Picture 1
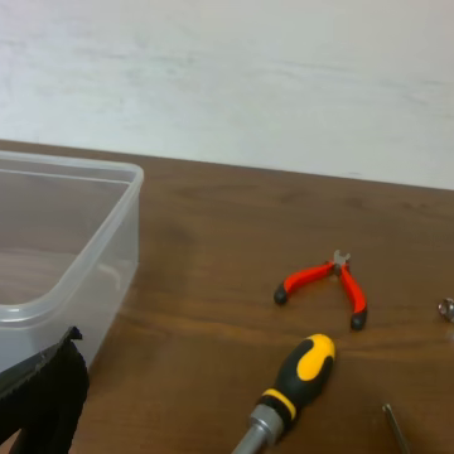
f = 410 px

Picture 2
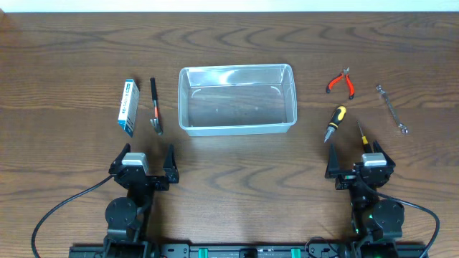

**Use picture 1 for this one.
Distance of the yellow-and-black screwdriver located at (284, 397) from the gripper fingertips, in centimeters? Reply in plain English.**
Measured at the fingertips, my distance to the yellow-and-black screwdriver located at (284, 397) is 18.0 centimetres.

